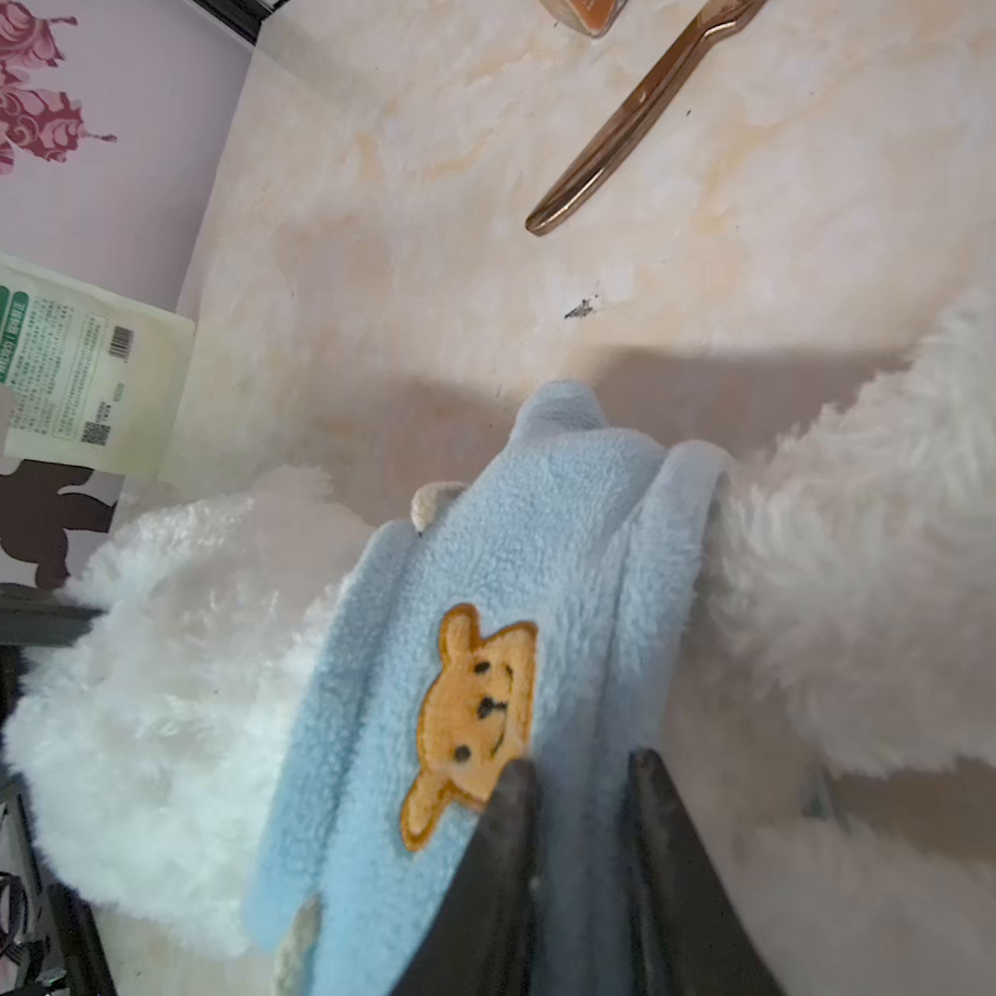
Would the copper-coloured knife at (732, 8) get closer to the centre if the camera's view shifted right? yes
A gripper heading camera-right to come level with the copper-coloured knife at (732, 8) halts here. Which error is this, stopped short or overshot? stopped short
